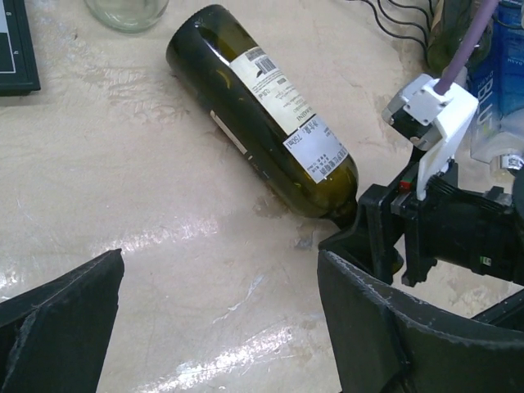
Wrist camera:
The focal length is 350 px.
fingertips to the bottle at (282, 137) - 6.9 inches
